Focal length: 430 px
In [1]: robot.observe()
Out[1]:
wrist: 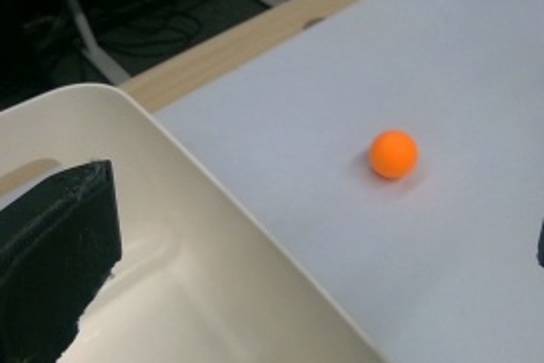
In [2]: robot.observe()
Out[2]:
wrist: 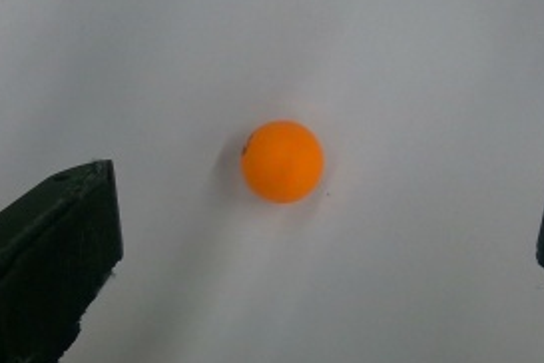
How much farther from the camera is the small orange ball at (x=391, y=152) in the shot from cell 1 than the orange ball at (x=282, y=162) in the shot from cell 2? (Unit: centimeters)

15.5 centimeters

